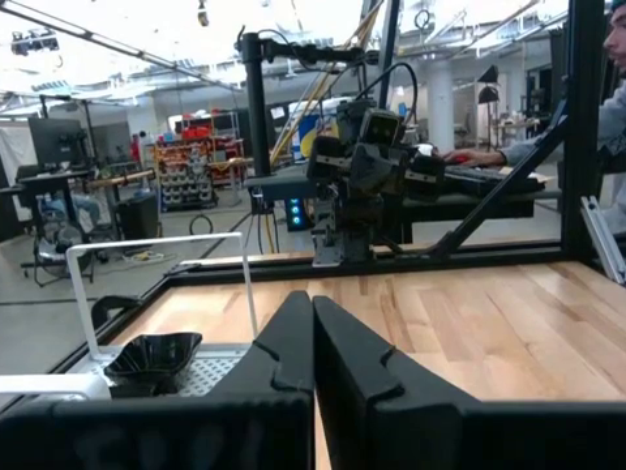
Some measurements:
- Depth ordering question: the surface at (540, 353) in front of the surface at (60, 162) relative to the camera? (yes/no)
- yes
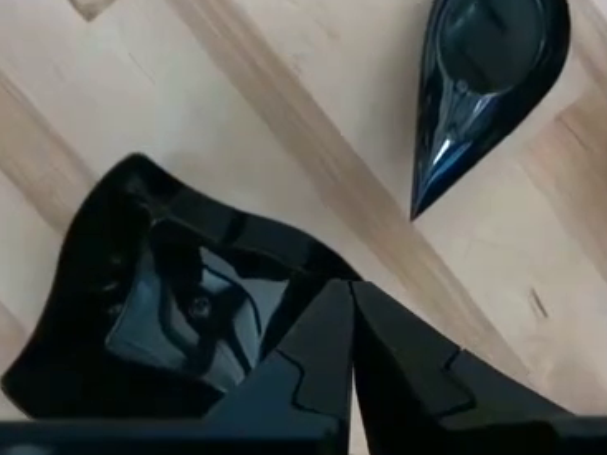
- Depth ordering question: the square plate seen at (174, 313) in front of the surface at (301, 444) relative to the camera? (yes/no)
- no
